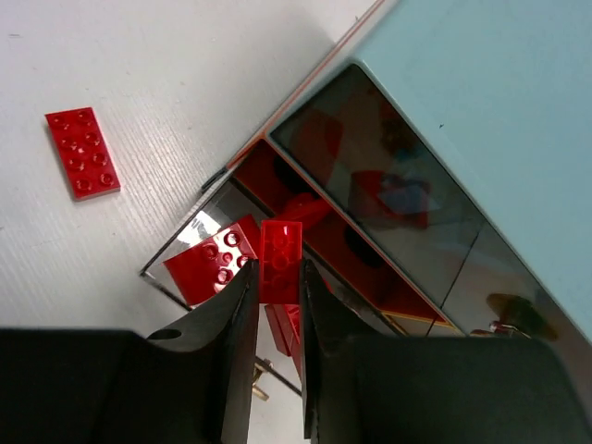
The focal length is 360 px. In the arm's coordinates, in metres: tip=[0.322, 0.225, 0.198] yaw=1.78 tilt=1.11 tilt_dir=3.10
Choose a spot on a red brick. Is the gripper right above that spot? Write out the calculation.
Red brick: pixel (280, 248)
Where the gripper would land: (280, 267)
Gap right in the picture ≈ -0.003 m
Gap up in the picture ≈ 0.007 m
Picture right, in the arm's axes = (cos(yaw), sin(yaw)) = (cos(1.78), sin(1.78)) = (-0.208, 0.978)
Picture up, in the arm's axes = (-sin(yaw), cos(yaw)) = (-0.978, -0.208)
Move = gap right × picture right + gap up × picture up = -0.003 × (-0.208, 0.978) + 0.007 × (-0.978, -0.208) = (-0.006, -0.004) m
New position = tip + move = (0.322, 0.225) + (-0.006, -0.004) = (0.316, 0.221) m
Distance to move = √((-0.006)² + (-0.004)²) = 0.007 m
Lined up (within 0.02 m)? 0.007 < 0.02, so yes
